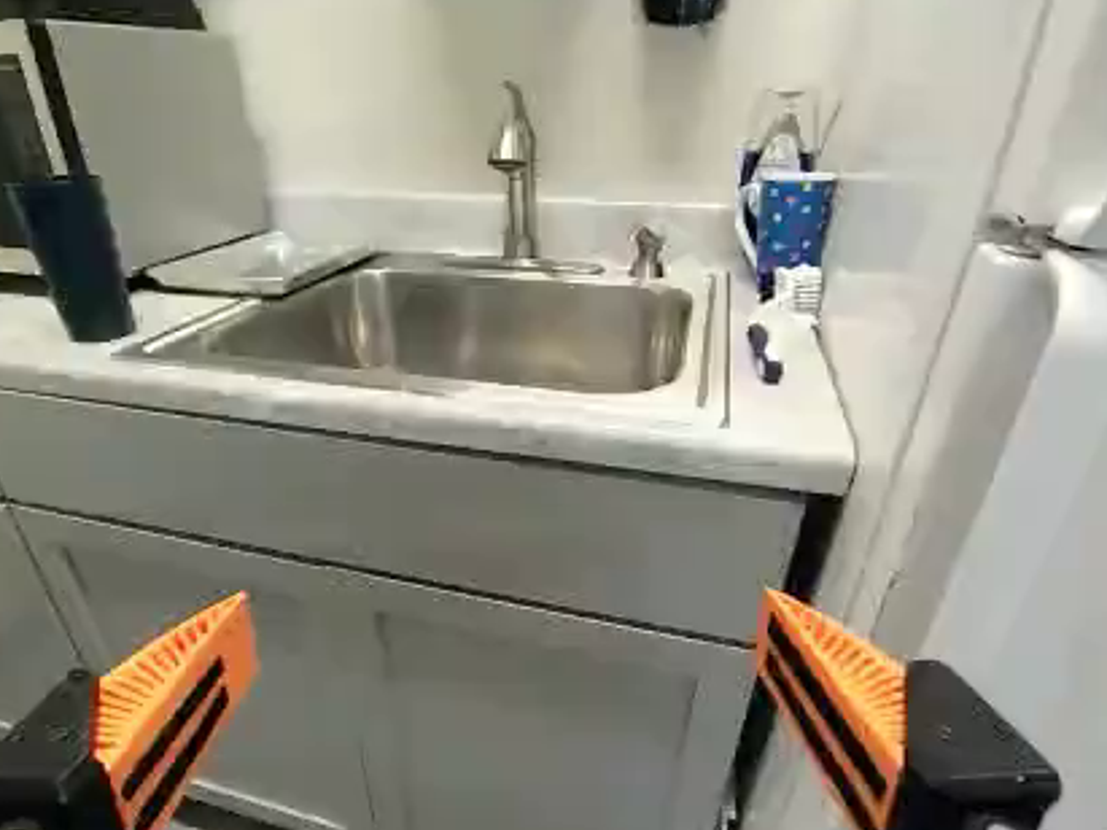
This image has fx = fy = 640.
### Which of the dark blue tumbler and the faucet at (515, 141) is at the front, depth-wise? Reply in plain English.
The dark blue tumbler is in front.

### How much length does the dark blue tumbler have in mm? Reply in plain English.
Roughly 162mm.

